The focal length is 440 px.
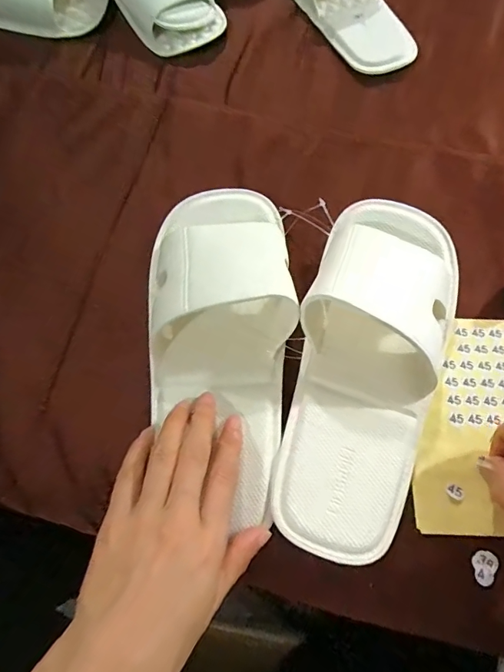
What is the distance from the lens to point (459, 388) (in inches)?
13.30

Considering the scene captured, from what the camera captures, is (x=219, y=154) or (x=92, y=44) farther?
(x=92, y=44)

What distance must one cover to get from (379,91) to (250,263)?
266mm

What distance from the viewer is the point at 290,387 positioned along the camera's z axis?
1.100 ft

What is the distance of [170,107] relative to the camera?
1.446 ft

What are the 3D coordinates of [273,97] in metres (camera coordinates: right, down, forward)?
(0.023, -0.256, 0.448)

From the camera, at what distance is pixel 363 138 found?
16.96 inches

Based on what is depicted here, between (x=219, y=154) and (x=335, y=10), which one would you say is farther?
(x=335, y=10)

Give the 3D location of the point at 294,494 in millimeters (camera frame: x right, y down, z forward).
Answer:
(29, 106, 303)

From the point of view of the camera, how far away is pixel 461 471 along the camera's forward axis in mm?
320

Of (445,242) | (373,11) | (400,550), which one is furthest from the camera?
(373,11)

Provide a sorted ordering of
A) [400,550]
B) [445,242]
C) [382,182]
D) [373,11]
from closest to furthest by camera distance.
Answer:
1. [400,550]
2. [445,242]
3. [382,182]
4. [373,11]

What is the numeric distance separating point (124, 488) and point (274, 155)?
0.325m

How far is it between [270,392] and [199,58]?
37.9 centimetres

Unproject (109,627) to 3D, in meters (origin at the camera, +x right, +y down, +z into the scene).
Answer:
(-0.070, 0.142, 0.229)

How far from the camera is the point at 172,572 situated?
0.809ft

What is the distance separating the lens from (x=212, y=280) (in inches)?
13.25

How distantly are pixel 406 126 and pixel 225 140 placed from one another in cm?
18.8

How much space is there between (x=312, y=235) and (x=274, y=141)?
0.124 m

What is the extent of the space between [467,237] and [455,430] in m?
0.175

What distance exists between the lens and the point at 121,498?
27.4cm

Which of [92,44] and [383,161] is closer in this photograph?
[383,161]

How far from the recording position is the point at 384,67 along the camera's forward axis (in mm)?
447
